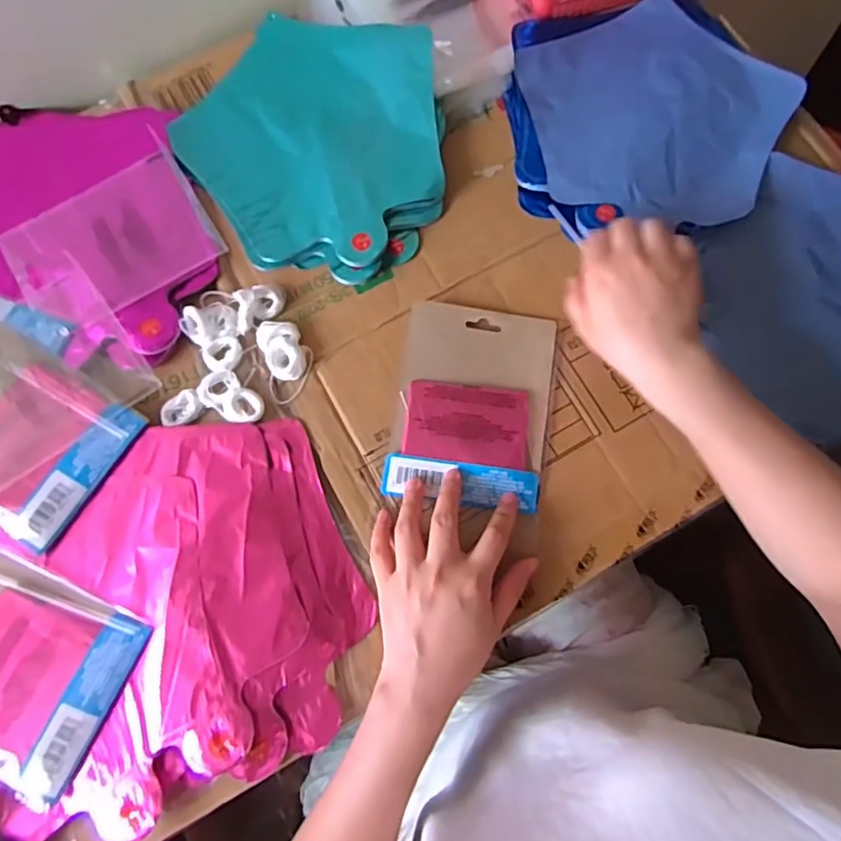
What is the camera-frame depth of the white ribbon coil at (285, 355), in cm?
45.0
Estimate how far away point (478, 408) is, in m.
0.444
